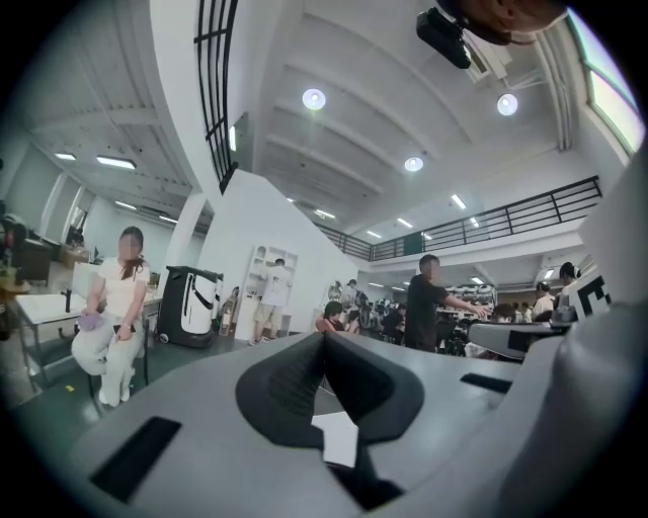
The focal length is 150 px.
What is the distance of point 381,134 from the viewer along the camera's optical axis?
4035mm

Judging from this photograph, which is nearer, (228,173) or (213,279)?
(213,279)

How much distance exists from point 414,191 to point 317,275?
5.49 meters

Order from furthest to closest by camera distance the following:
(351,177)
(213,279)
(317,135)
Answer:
1. (351,177)
2. (317,135)
3. (213,279)

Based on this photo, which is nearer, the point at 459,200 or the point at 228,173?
the point at 228,173

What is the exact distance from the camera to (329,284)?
387.6 centimetres

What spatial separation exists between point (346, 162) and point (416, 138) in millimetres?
2664

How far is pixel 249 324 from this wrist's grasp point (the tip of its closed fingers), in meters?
3.01

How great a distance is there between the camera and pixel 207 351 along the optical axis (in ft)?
5.25

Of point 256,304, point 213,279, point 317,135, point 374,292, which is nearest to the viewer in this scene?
point 213,279

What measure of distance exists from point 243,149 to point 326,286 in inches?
208.73

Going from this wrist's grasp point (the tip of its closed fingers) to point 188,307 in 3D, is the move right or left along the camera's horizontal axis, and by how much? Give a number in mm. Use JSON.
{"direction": "left", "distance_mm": 1720}

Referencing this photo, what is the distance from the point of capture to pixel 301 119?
406.0 cm

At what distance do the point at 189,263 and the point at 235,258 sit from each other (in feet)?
8.46

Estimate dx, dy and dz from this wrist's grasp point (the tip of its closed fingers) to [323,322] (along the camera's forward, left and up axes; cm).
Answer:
(167.5, -1.4, -78.3)

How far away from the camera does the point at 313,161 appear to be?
5569 mm

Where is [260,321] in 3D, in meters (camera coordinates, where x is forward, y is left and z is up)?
(2.601, 1.130, -1.247)

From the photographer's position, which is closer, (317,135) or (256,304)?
(256,304)

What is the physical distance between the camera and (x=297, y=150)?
16.969ft

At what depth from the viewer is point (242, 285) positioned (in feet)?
9.92

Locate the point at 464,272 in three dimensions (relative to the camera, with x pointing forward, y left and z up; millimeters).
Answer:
(3533, -4192, -544)

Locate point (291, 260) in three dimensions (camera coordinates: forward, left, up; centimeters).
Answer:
(350.2, 70.9, -14.5)

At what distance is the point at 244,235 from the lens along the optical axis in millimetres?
3233

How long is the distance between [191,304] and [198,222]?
3.73 m

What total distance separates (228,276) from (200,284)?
1.27 metres

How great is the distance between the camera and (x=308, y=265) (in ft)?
12.16

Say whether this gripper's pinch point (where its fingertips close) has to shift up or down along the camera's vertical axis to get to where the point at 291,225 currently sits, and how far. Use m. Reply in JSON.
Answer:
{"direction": "up", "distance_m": 0.778}
